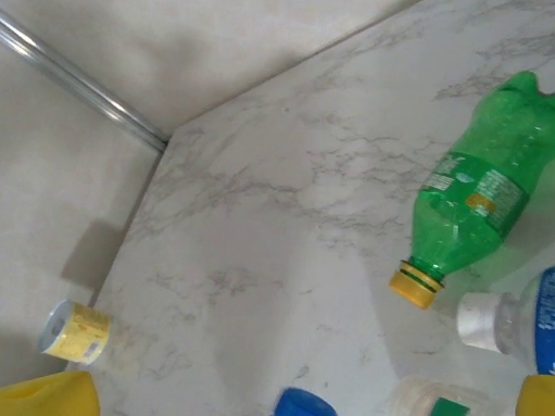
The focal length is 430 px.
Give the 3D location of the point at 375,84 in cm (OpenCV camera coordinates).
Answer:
(10.8, -13.5, 47.0)

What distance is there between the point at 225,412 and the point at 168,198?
40.1cm

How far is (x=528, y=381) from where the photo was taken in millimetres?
86

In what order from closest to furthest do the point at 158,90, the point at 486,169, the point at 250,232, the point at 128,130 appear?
the point at 486,169
the point at 250,232
the point at 158,90
the point at 128,130

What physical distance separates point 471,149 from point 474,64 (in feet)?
0.546

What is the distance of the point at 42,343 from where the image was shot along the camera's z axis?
0.580m

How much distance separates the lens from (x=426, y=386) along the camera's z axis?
0.773 ft

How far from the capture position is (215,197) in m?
0.589

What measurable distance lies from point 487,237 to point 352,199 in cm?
16.2

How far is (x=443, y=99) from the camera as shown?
38.4 centimetres

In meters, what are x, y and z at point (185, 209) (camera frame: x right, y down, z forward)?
(-0.134, 0.002, 0.635)

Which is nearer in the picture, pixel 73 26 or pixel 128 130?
pixel 73 26

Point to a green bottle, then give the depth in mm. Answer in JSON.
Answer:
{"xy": [484, 196], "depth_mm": 244}

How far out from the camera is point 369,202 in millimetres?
381

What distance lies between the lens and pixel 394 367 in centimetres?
28.1

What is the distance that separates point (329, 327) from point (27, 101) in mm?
672

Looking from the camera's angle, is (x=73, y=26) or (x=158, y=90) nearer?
(x=73, y=26)

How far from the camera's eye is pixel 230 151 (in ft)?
2.065
